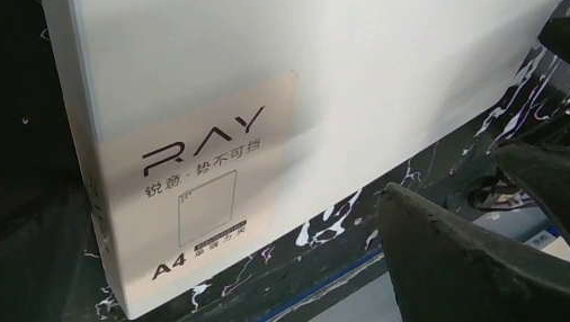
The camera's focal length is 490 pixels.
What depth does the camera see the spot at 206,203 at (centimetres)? 15.8
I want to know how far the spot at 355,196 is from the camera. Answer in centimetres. 27.5
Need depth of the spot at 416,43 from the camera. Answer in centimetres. 17.6
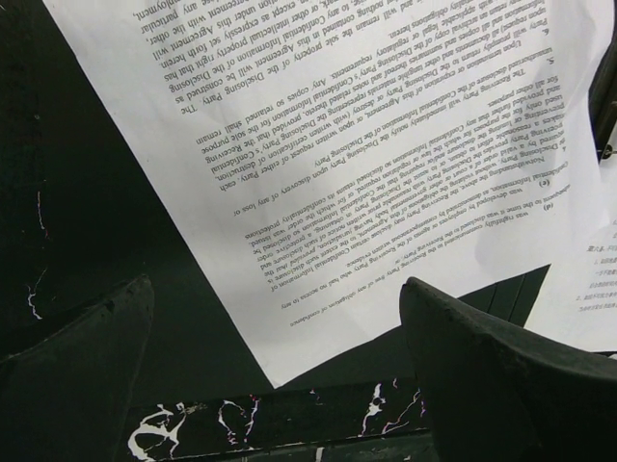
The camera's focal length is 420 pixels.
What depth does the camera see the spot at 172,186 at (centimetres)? 16.7
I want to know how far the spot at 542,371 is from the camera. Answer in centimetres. 7.1
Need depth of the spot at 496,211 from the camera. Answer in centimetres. 22.8
